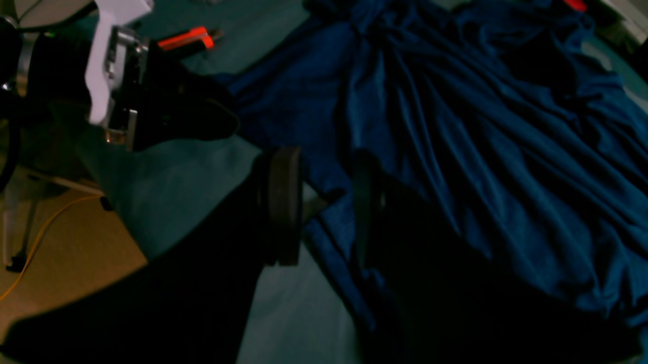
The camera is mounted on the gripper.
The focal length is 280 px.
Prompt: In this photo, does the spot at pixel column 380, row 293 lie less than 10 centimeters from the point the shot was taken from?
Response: no

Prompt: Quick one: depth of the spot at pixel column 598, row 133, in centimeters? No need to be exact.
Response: Somewhere near 28 centimeters.

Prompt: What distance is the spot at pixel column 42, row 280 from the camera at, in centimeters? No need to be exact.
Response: It's about 90 centimeters away.

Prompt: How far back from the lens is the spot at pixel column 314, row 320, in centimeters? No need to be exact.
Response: It's roughly 23 centimeters from the lens.

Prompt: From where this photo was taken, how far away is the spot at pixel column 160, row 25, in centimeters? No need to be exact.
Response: It's roughly 36 centimeters from the lens.

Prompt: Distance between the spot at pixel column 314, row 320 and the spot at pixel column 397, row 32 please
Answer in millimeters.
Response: 345 millimeters

